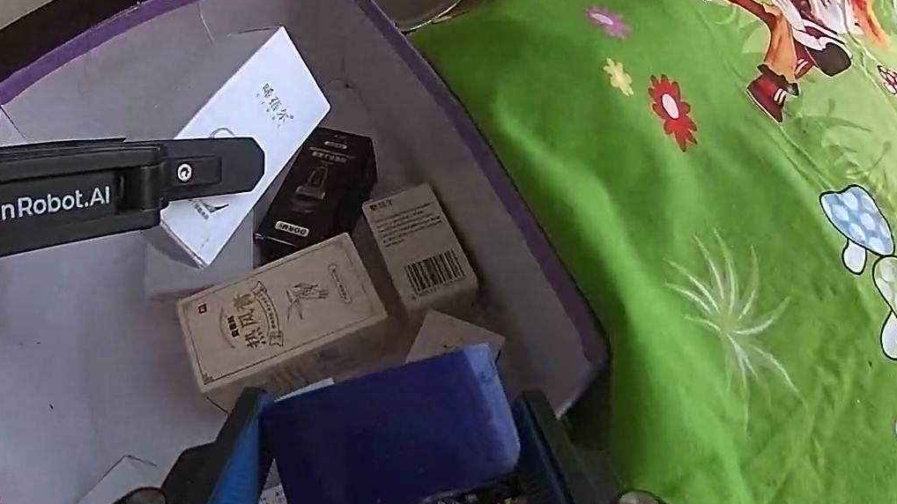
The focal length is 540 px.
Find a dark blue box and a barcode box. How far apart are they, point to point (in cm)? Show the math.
Dark blue box: pixel (386, 435), depth ≈ 9.9 cm
Barcode box: pixel (421, 247), depth ≈ 27.9 cm
Gap across the image ≈ 4.2 cm
Depth gap = 27.9 - 9.9 = 18.0 cm
Total distance = sqrt(gap across the image^2 + depth gap^2) = sqrt(4.2^2 + 18.0^2) = 18.5 cm
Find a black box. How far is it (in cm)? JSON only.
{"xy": [316, 185], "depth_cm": 30.3}
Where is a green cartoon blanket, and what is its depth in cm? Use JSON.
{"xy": [782, 237], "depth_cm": 19.0}
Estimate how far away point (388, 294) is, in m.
0.280
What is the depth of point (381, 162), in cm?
35.5
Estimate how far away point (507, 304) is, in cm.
25.4
